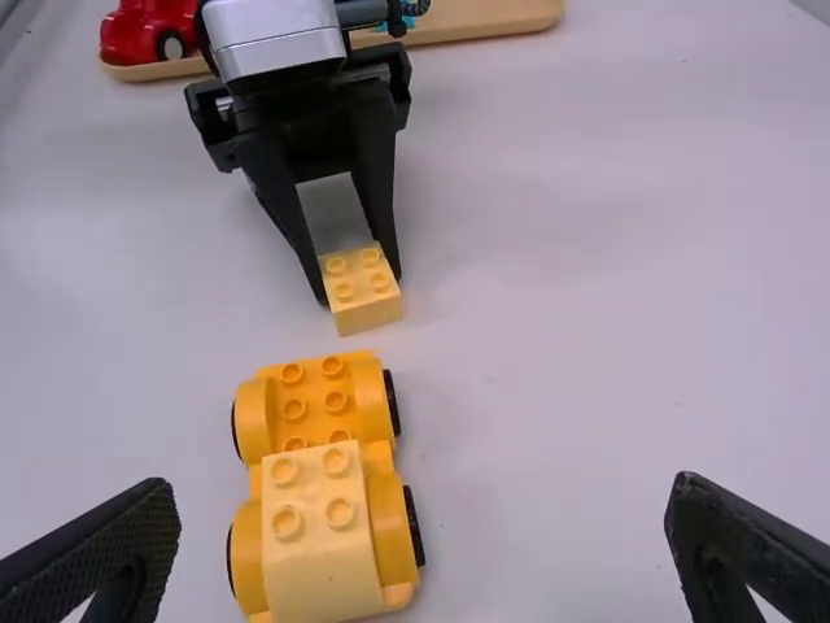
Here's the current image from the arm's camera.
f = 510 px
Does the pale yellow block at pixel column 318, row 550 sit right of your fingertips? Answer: no
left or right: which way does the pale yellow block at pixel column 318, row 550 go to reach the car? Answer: left
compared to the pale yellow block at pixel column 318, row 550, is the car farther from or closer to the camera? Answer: farther
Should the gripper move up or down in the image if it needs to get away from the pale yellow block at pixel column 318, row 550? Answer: up
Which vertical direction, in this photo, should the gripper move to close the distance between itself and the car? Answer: up
